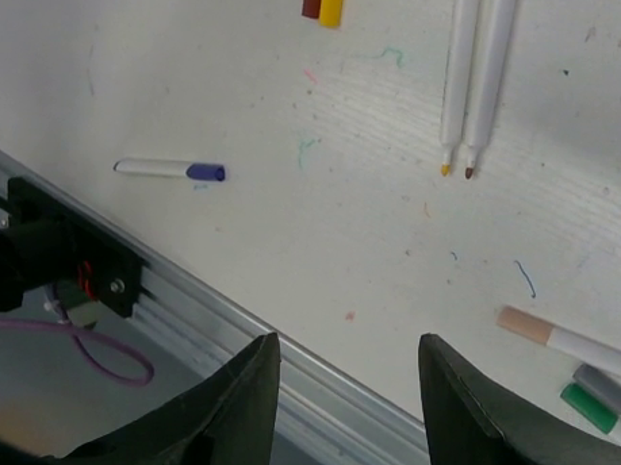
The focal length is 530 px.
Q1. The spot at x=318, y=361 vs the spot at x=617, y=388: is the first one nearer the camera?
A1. no

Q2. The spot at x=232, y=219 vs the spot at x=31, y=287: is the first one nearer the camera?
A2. yes

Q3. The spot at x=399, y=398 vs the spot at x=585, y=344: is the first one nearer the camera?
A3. no

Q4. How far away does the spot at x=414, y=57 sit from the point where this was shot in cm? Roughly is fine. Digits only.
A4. 31

